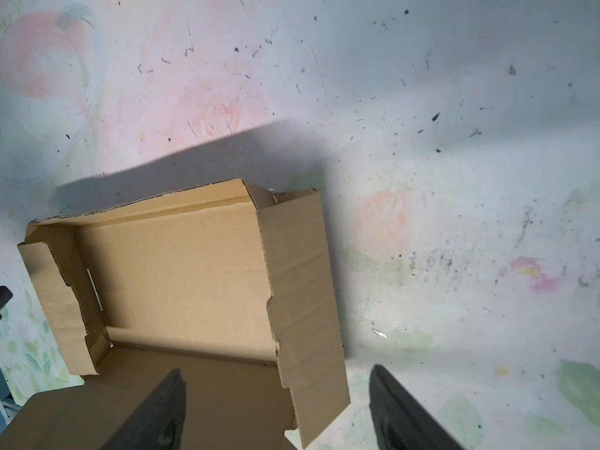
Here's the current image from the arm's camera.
Is the box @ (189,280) on the gripper's right or left side? left
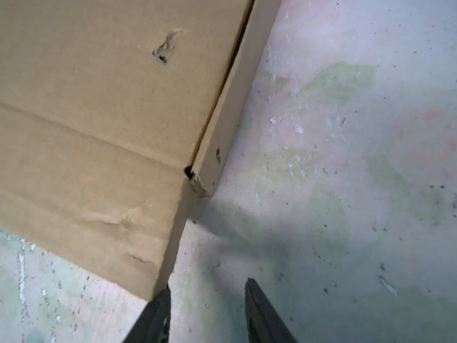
Is the box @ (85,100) on the gripper's right or left side? left
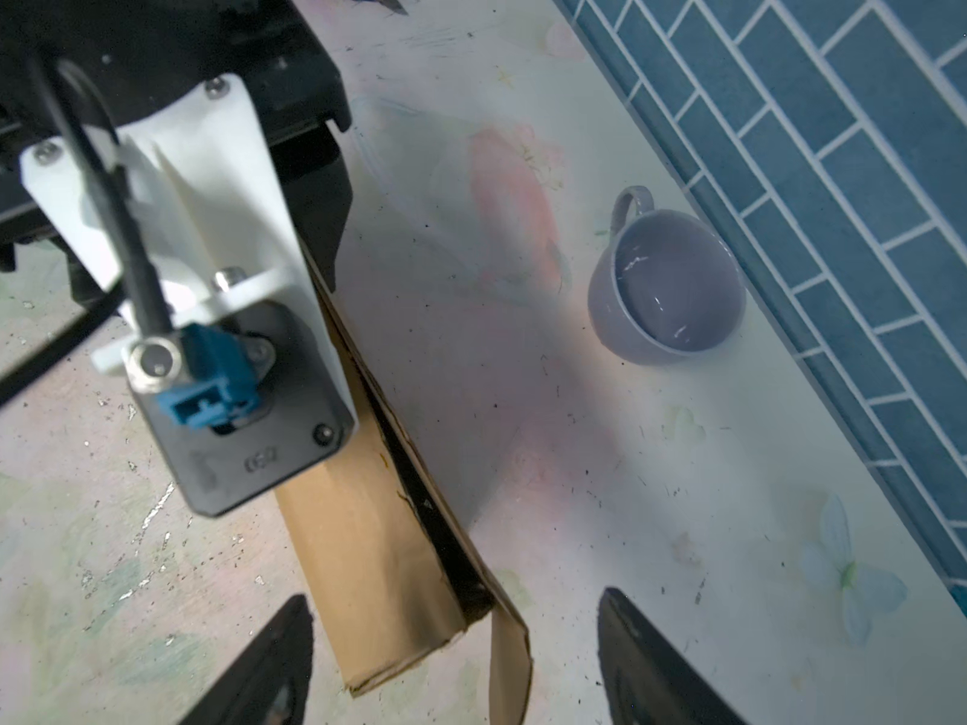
Is the cup on the gripper's right or left side? right
